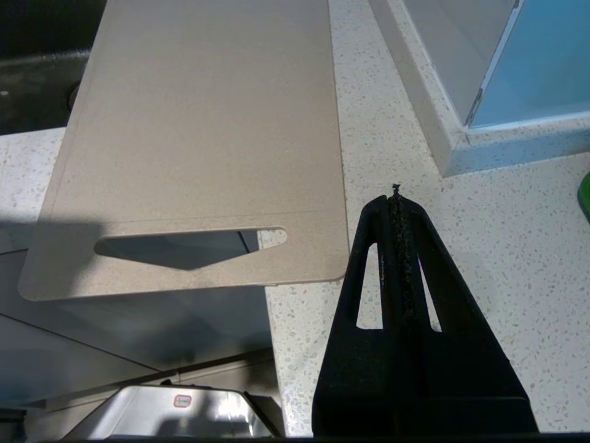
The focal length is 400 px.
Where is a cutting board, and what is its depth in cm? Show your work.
Position in the image: (205, 123)
Opposite edges: (59, 151), (339, 132)
Size in the image = √((339 − 59)² + (151 − 132)²) = 281 px
Physical size ≈ 26.0 cm
Distance = focal length × physical size ÷ size in the image = 400 × 26.0 ÷ 281 = 37.0 cm
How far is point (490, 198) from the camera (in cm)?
35.7
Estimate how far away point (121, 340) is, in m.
0.735
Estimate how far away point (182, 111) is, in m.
0.389
